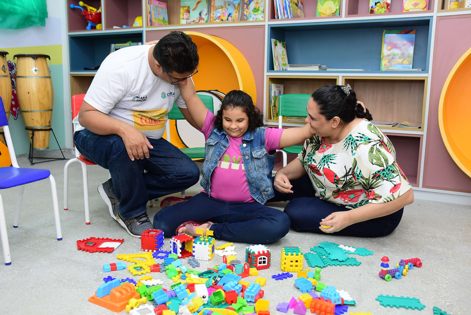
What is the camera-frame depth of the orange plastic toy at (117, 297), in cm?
125.1
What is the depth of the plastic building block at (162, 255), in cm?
161.5
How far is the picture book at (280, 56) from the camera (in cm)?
302.5
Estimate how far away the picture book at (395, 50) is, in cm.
277.9
